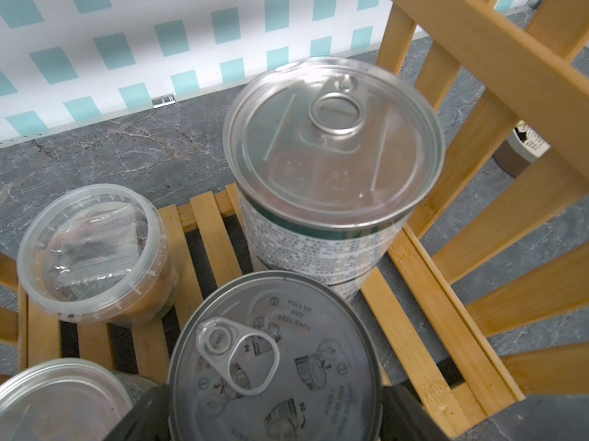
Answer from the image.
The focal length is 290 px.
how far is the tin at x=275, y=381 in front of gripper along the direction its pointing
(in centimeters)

0.7

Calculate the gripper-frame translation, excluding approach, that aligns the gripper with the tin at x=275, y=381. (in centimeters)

right: 0.1 and up: 0.3

